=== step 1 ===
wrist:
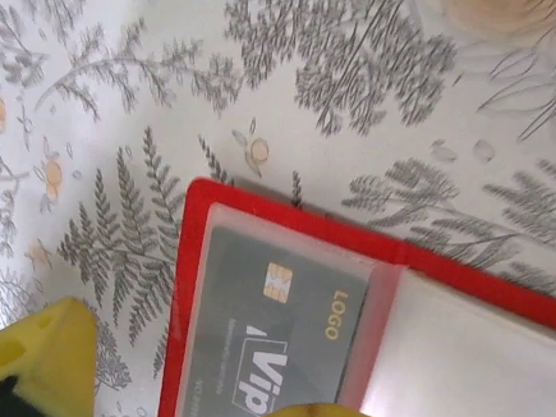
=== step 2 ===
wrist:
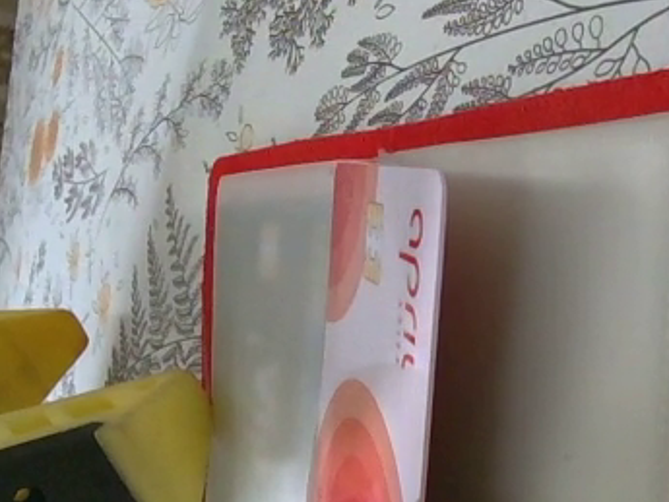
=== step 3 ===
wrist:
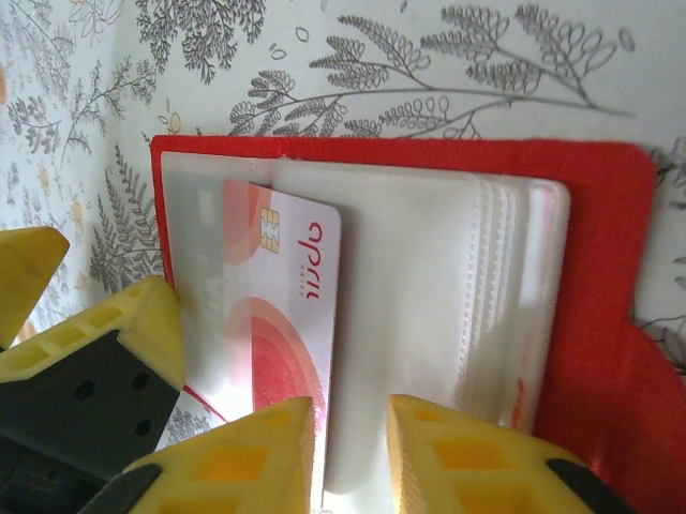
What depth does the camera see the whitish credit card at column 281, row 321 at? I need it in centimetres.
Roughly 12.0 cm from the viewpoint.

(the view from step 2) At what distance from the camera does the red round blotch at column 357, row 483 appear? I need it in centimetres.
The red round blotch at column 357, row 483 sits about 10.6 cm away.

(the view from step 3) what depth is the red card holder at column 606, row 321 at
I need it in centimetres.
That's 7.3 cm.

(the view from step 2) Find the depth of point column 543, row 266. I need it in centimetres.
Somewhere near 9.5 cm.

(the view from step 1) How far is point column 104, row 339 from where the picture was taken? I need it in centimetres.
Roughly 23.0 cm.

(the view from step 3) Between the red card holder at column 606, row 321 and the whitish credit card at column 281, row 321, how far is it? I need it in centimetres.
That's roughly 8.0 cm.

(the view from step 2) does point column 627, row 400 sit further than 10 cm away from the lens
no

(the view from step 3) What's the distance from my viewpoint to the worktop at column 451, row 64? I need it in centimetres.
The camera is 8.6 cm from the worktop at column 451, row 64.

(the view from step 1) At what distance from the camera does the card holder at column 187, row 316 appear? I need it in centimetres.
Roughly 17.7 cm.

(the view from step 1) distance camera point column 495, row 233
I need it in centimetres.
About 12.3 cm from the camera.

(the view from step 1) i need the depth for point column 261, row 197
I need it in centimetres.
It's 15.6 cm away.

